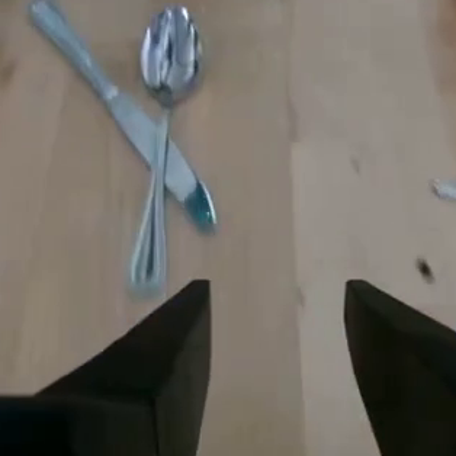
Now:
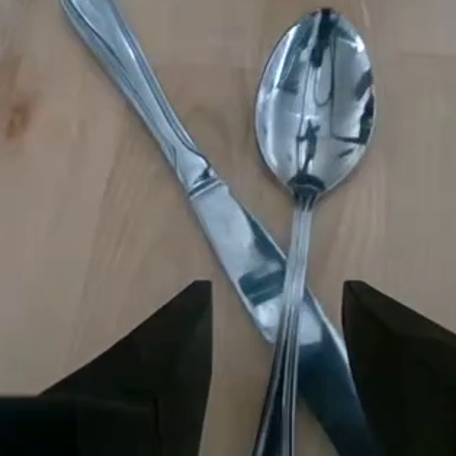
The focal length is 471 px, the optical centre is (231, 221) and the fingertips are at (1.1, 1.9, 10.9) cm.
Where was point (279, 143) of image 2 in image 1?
[150, 69]
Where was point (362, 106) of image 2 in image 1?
[193, 49]
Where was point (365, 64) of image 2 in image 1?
[193, 28]
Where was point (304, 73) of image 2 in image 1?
[164, 38]
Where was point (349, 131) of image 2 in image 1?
[187, 61]
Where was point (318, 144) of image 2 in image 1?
[171, 69]
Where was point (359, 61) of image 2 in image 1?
[193, 30]
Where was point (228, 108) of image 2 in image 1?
[127, 61]
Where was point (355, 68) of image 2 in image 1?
[191, 33]
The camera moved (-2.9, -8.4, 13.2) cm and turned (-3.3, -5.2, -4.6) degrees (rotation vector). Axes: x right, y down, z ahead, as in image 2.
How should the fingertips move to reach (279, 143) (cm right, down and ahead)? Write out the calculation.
Match in image 1: (150, 69)
Lens distortion: small
With the camera's turn undone = (150, 69) rotated by (3.3, 5.2, 4.6) degrees = (206, 36)
Disparity in y = 36 - 143 = -107 px
Pixels from centre = 36 - 221 = -185 px
Depth = (focal length * move down - pixels from centre * move ahead) / disparity = (471 * (-8.4) - (-185) * 13.2) / (-107) = (-3956.4 - (-2442)) / (-107) = -1514.4 / (-107) = 14.2 cm
Right of the camera = (x - centre x) * depth / focal length = (279 - 231) * 14.2 / 471 = 1.4 cm
Down from the camera = (y - centre y) * depth / focal length = (143 - 221) * 14.2 / 471 = -2.4 cm
Offset = (right, down, depth) - fingertips = (1.4, -2.4, 14.2) - (1.1, 1.9, 10.9) = (0.3, -4.3, 3.3) cm
Between the fingers? no
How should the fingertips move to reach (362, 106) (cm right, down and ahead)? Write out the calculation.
Match in image 1: (193, 49)
Lens distortion: small
With the camera's turn undone = (193, 49) rotated by (3.3, 5.2, 4.6) degrees = (251, 17)
Disparity in x = 251 - 362 = -111 px
Pixels from centre = 251 - 231 = 20 px
Depth = (focal length * move right - pixels from centre * move ahead) / disparity = (471 * (-2.9) - 20 * 13.2) / (-111) = (-1365.9 - 264) / (-111) = -1629.9 / (-111) = 14.7 cm
Right of the camera = (x - centre x) * depth / focal length = (362 - 231) * 14.7 / 471 = 4.1 cm
Down from the camera = (y - centre y) * depth / focal length = (106 - 221) * 14.7 / 471 = -3.6 cm
Offset = (right, down, depth) - fingertips = (4.1, -3.6, 14.7) - (1.1, 1.9, 10.9) = (3.0, -5.5, 3.8) cm
Between the fingers? no
